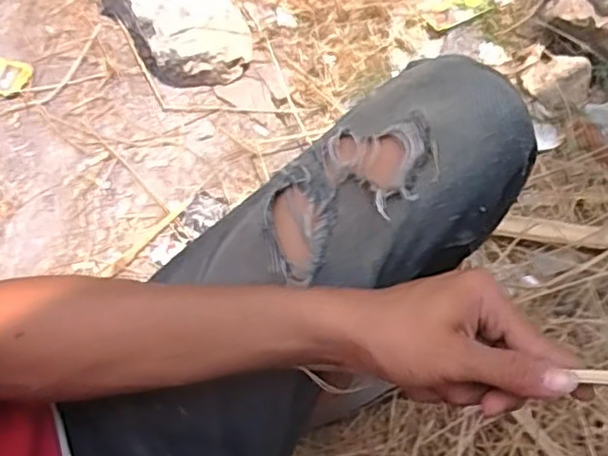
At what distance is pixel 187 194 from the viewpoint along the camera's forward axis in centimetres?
99.9

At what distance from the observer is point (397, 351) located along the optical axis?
364mm

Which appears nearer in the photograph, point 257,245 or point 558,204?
point 257,245

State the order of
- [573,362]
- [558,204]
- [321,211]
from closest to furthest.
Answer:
[321,211] < [573,362] < [558,204]

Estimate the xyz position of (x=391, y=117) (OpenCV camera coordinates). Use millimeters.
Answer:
(57, -72, 428)

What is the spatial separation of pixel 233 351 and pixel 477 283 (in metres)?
0.15

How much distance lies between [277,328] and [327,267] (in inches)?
2.73

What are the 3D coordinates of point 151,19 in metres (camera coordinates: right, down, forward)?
(-0.240, -0.325, 1.033)

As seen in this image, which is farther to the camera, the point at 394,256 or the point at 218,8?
the point at 218,8

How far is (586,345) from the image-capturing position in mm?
820

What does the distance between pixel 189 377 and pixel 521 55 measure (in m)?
0.81

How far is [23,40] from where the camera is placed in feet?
3.75

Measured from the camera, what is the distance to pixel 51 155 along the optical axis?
105.0 centimetres

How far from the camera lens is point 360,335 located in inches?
14.56

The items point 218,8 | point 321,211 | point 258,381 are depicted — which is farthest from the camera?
point 218,8

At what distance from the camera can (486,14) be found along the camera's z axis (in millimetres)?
1067

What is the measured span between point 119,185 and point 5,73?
11.72 inches

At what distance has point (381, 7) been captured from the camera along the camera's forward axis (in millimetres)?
1102

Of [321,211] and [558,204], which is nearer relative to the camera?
[321,211]

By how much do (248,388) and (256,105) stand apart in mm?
660

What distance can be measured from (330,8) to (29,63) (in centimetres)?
52.0

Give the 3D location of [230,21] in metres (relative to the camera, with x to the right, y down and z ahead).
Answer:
(-0.119, -0.333, 1.071)

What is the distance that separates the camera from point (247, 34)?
108.3 centimetres
